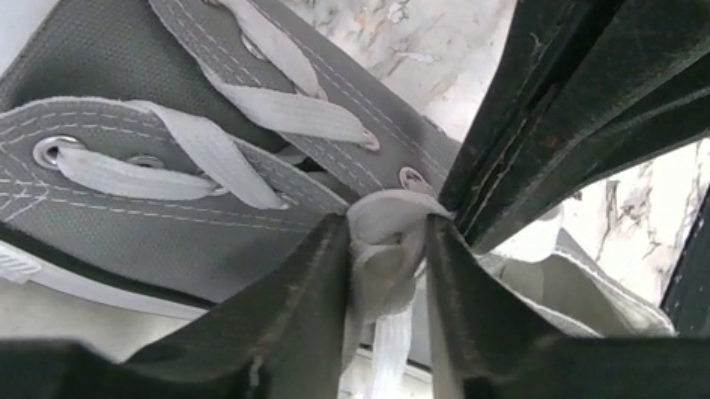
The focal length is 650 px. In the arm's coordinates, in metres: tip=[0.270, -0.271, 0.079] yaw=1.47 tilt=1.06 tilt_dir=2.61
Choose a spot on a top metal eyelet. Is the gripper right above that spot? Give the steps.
Top metal eyelet: at (51, 145)
Going straight down, the gripper lands at: (386, 228)
Offset right in the picture ≈ -0.065 m
Offset up in the picture ≈ 0.018 m
Picture right, in the arm's axes = (cos(yaw), sin(yaw)) = (cos(1.47), sin(1.47)) = (0.101, 0.995)
Picture up, in the arm's axes = (-sin(yaw), cos(yaw)) = (-0.995, 0.101)
Move = offset right * picture right + offset up * picture up = -0.065 * (0.101, 0.995) + 0.018 * (-0.995, 0.101) = (-0.024, -0.063) m
Target = tip + move = (0.270, -0.271) + (-0.024, -0.063) = (0.246, -0.334) m
Distance to move = sqrt((-0.024)^2 + (-0.063)^2) = 0.067 m
Lined up (within 0.02 m)? 0.067 >= 0.02, so no
